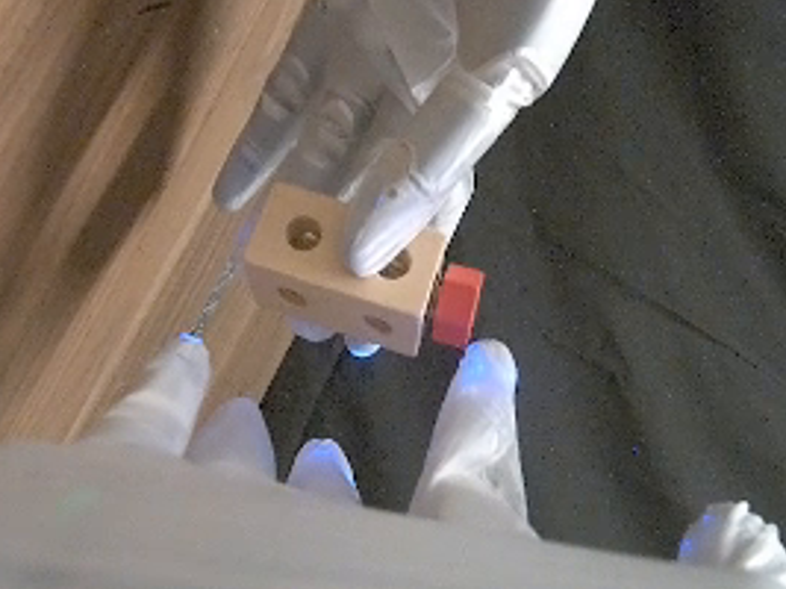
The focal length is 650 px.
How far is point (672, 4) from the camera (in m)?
0.78
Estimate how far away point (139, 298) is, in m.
0.34
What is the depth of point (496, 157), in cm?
74.7
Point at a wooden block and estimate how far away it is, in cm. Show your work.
Position in the image: (328, 263)
Edge pixels: (248, 243), (428, 298)
Size in the image = sqrt((428 - 248)^2 + (298 - 243)^2) = 188 px
True size: about 5.4 cm
Distance = focal length * true size / size in the image = 650 * 5.4 / 188 = 18.7 cm
